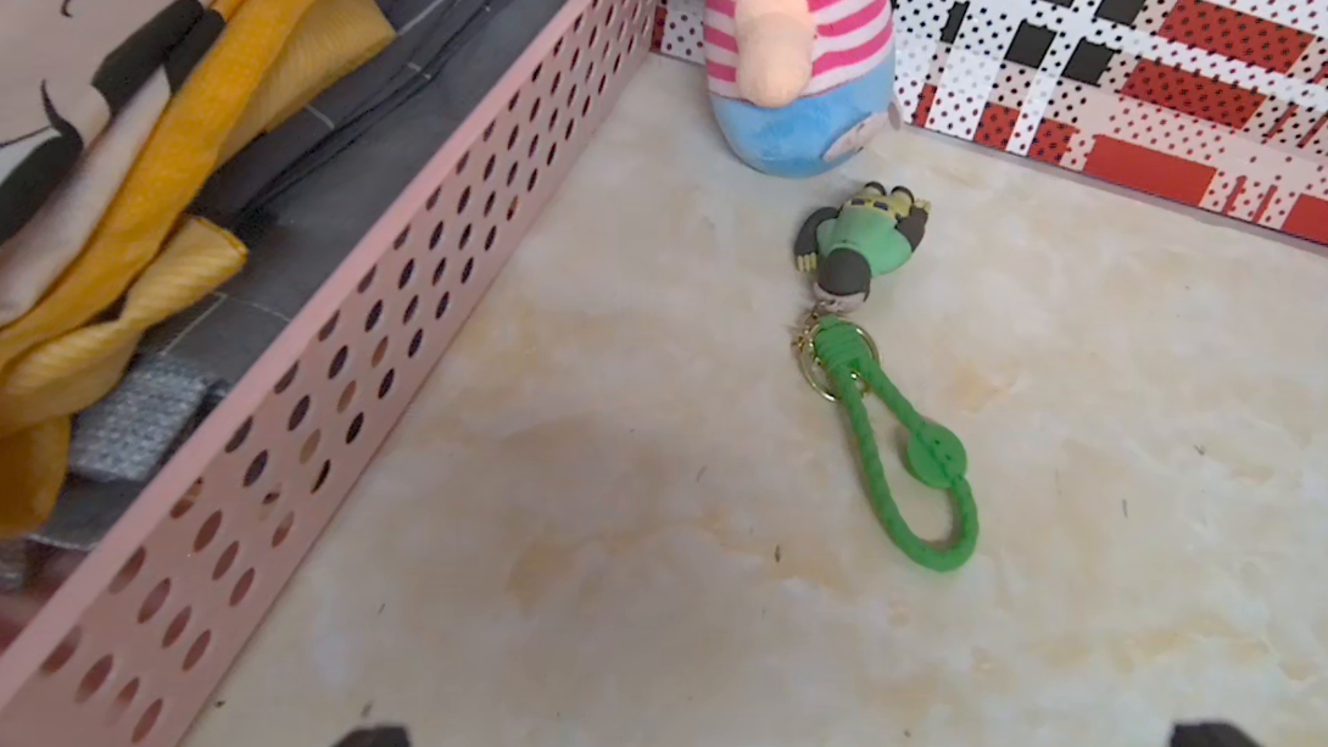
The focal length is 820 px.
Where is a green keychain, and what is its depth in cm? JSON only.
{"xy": [859, 238], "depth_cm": 31.8}
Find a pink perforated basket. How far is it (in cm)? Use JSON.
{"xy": [46, 674], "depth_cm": 13.8}
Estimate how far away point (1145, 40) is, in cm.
40.3
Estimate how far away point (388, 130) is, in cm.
24.5
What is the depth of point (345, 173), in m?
0.23
